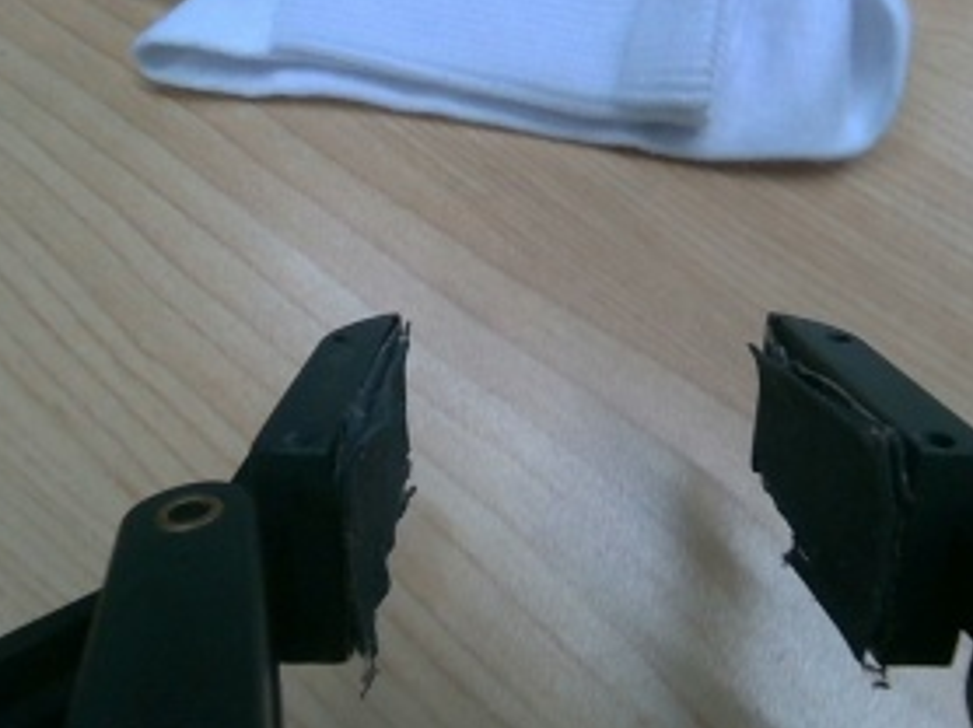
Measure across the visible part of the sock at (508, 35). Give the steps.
True span ≈ 17.1 cm
Endpoints: (141, 35), (908, 35)
Apparent span = 908 - 141 = 767 px
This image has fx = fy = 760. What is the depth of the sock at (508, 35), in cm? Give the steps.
Distance from the camera = focal length * true span / apparent span = 760 * 17.1 / 767 = 16.9 cm
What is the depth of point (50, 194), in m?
0.168
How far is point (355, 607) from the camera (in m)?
0.074
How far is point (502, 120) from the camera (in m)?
0.170
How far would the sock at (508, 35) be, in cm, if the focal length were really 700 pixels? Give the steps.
Distance from the camera = focal length * true span / apparent span = 700 * 17.1 / 767 = 15.6 cm
